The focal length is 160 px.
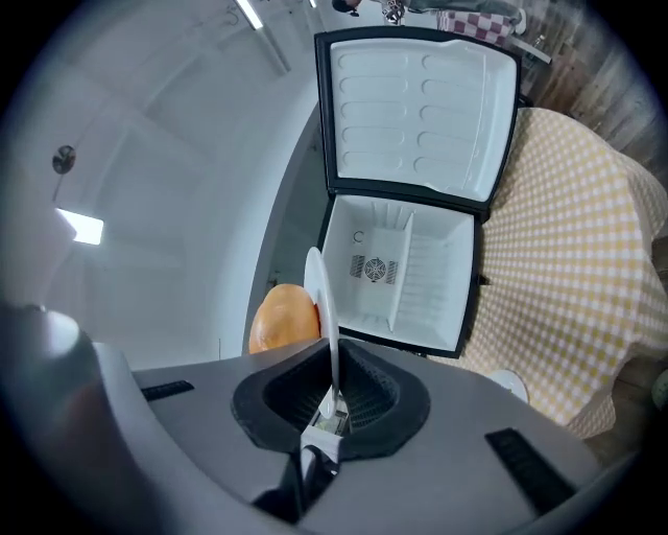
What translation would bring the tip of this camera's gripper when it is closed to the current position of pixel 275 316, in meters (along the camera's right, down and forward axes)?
(-0.040, -0.013, 0.012)

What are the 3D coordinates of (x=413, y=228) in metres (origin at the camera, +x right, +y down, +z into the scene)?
(0.303, -0.144, 0.556)

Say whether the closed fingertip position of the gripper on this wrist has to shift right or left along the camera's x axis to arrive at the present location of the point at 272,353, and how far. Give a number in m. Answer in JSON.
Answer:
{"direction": "left", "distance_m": 0.028}

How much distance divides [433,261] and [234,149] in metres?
2.976

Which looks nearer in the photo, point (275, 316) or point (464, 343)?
point (275, 316)

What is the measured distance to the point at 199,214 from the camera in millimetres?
1880

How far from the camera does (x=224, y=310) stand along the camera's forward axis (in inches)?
61.49

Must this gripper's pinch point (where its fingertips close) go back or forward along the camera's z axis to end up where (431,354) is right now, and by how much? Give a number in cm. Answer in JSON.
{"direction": "forward", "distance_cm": 24.9}

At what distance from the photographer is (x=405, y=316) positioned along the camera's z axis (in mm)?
572

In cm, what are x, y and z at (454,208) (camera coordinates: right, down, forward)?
(33.8, -16.2, 36.6)

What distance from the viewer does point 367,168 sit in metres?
0.365

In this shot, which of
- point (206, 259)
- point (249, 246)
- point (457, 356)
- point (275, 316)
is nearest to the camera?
point (275, 316)

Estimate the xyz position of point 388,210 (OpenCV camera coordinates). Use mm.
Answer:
(174, -177, 473)

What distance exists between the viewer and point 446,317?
0.422 m

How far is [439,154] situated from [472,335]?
475mm

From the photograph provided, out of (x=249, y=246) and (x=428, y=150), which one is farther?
(x=249, y=246)

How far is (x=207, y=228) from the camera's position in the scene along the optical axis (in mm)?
1812

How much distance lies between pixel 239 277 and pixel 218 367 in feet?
5.777

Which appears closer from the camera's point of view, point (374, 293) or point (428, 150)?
point (428, 150)

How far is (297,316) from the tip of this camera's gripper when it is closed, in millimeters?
29

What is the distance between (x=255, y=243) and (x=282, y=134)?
5.035 feet

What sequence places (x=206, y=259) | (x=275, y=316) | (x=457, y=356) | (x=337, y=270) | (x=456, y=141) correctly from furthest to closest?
1. (x=206, y=259)
2. (x=337, y=270)
3. (x=457, y=356)
4. (x=456, y=141)
5. (x=275, y=316)

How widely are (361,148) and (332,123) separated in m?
0.097

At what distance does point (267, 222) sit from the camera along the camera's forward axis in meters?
1.493

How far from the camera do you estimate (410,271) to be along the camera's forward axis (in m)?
0.589

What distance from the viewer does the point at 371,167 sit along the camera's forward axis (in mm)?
360

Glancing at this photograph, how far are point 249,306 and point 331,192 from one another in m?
1.486
